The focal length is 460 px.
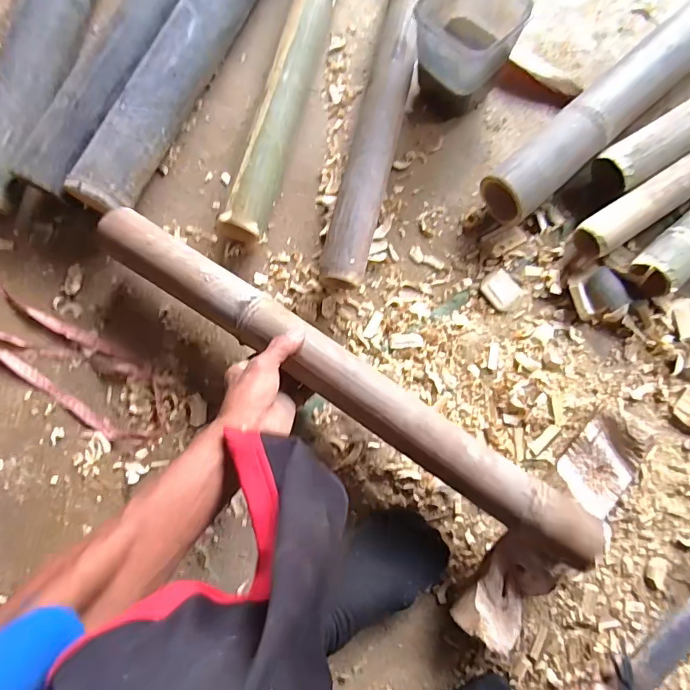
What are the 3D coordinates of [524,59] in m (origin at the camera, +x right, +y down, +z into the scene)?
(0.253, -0.398, 0.645)

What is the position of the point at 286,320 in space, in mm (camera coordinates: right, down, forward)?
(-64, -26, 518)

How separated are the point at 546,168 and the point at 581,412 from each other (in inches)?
11.93

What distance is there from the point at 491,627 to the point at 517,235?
468 mm

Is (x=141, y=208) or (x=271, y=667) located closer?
(x=271, y=667)

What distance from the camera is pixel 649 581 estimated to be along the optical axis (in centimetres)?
50.6

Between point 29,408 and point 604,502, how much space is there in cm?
71.0

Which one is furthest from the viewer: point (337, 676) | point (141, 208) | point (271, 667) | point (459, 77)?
point (141, 208)

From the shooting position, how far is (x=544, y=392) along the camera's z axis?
0.562m

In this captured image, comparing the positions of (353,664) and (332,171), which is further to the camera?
(332,171)

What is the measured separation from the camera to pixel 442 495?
0.546 meters

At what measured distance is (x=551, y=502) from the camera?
1.463 ft

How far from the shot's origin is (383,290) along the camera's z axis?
2.007 feet

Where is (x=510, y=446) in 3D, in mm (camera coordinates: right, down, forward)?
(203, 124, 550)

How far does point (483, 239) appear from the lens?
0.615m

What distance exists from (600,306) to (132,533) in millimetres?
571

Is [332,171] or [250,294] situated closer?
[250,294]

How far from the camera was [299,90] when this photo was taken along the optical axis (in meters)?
0.625

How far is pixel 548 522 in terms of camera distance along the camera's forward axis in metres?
0.437

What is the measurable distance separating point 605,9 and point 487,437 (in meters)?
0.646

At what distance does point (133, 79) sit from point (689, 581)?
0.894m

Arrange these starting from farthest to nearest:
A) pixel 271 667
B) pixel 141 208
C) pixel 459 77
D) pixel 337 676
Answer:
pixel 141 208
pixel 459 77
pixel 337 676
pixel 271 667

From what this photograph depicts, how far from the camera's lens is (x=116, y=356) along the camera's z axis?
0.608 m
